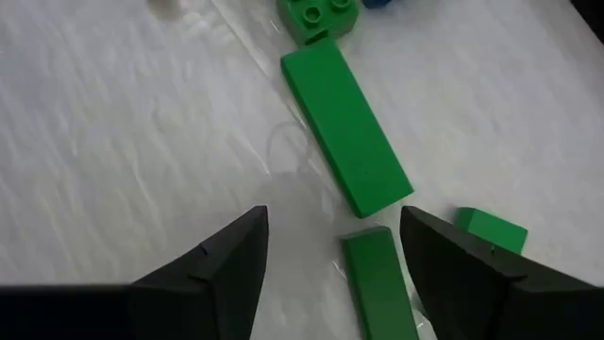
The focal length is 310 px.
Question: left or right of the gripper, the long green block @ (368, 171)?
Answer: Right

Question: How far forward must the end effector still travel before its fingertips draw even with the green square brick @ (483, 225)? Roughly is fine.
Answer: 3 cm

Question: My fingers vs the green square brick @ (483, 225): how far apart, left to right? Roughly is fine.
Answer: 8 cm to the right

Question: In its own camera frame, must the tool tip rise or drop to point straight at the green square brick @ (483, 225)?
Answer: Down

Question: Ignoring left-right and up-down, how far ahead of the fingers along the tool axis is the long green block @ (368, 171)? Roughly is fine.
Answer: 5 cm

